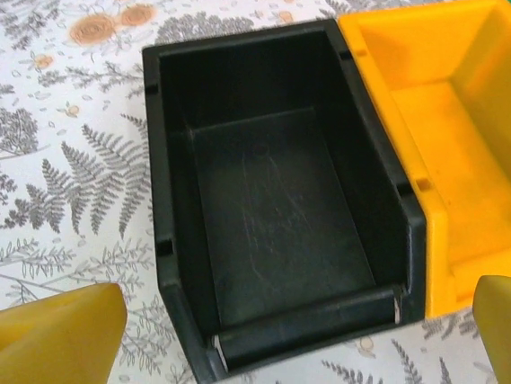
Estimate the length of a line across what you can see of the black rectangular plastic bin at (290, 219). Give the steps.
Physical span ≈ 18.0 cm
Edge pixels: (226, 36), (319, 346)
Span in the image = √((319 - 226)² + (346 - 36)²) = 324 px
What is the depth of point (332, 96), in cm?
22.7
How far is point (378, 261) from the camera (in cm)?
20.4
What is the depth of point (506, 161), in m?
0.25
